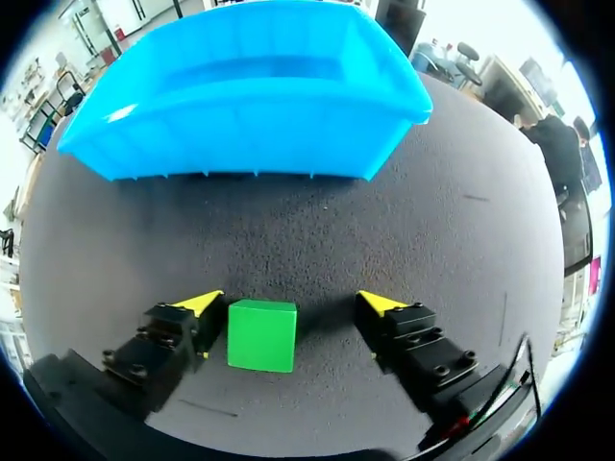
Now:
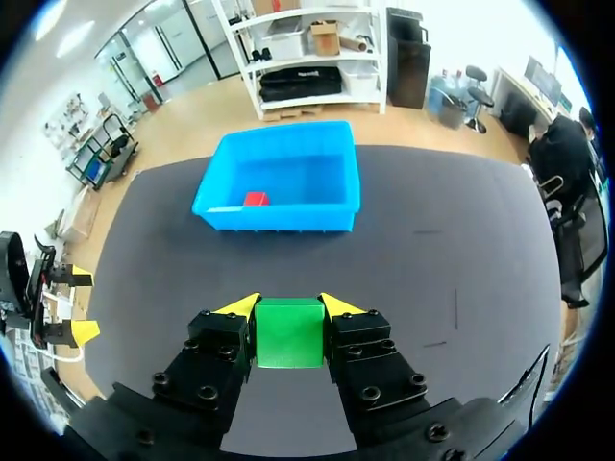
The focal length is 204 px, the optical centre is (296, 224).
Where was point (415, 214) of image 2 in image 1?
[462, 167]
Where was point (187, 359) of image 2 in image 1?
on the gripper
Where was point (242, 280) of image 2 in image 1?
[144, 282]
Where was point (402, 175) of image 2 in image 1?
hidden
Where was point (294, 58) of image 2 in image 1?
out of view
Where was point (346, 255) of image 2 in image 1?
[363, 231]
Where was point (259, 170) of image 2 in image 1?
[196, 77]
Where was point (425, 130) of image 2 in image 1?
hidden
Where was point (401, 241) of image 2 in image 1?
[451, 209]
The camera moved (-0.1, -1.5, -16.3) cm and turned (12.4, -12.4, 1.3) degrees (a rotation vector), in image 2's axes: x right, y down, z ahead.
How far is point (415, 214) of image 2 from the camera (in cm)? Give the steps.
In image 1: (462, 167)
Lens distortion: too large to triangulate
Depth ≈ 27.3 cm
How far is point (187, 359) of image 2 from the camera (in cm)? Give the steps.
In image 1: it moves with the camera, so can't triangulate
Depth ≈ 5.5 cm
